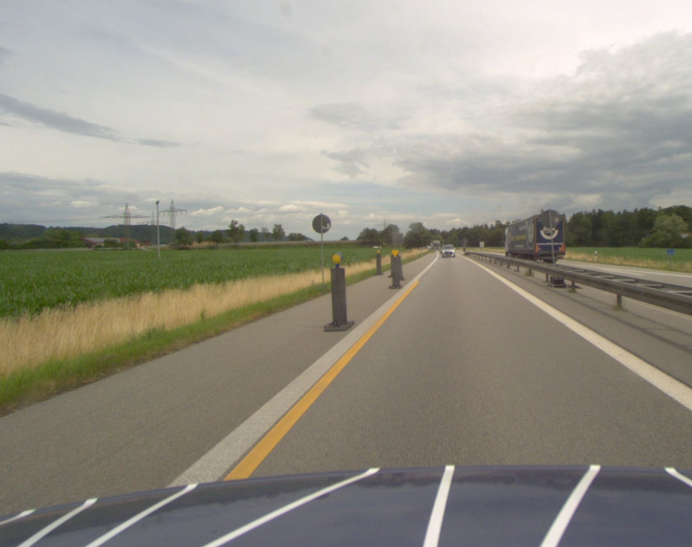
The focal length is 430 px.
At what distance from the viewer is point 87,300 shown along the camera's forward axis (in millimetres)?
24383

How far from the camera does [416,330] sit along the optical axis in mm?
8638

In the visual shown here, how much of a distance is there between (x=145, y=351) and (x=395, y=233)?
145 ft

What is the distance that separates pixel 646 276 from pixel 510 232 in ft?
84.5

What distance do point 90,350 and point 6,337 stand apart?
5814 millimetres

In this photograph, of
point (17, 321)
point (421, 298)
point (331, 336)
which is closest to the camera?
point (331, 336)

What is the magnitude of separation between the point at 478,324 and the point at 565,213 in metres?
25.7

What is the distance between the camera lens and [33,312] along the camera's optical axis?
22.2 metres

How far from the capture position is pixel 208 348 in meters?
8.53

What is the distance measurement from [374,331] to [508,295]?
610cm

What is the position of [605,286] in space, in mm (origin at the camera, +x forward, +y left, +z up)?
(9030, -6118, -359)

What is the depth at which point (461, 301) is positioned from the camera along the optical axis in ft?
41.0

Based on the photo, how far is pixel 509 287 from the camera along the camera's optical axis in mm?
15115

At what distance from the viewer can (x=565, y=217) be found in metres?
29.6

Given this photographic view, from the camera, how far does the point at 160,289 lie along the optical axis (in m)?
28.2

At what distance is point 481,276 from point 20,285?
98.3 ft

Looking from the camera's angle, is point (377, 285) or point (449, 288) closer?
point (449, 288)

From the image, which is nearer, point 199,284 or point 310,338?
point 310,338

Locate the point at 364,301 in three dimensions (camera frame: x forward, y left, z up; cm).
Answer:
(1406, -73, -88)

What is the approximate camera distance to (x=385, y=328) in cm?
912

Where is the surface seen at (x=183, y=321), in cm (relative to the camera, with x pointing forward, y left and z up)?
(1438, 451, -139)

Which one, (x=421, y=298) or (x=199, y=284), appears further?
(x=199, y=284)

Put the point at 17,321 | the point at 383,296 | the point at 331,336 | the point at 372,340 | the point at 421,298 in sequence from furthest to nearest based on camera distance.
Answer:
the point at 17,321 → the point at 383,296 → the point at 421,298 → the point at 331,336 → the point at 372,340
